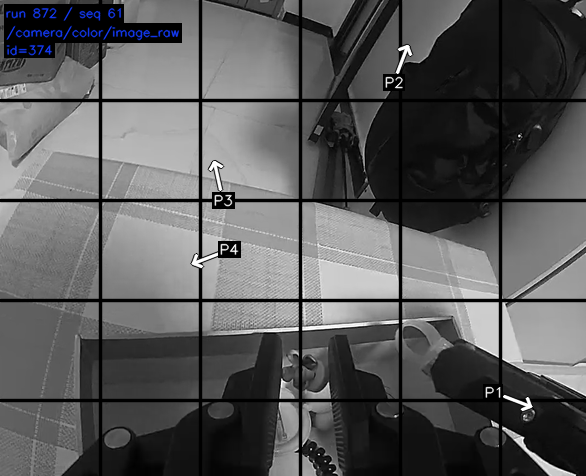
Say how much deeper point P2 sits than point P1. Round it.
82 centimeters
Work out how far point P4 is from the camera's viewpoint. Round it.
20 centimeters
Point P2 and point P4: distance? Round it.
102 centimeters
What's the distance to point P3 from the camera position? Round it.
88 centimeters
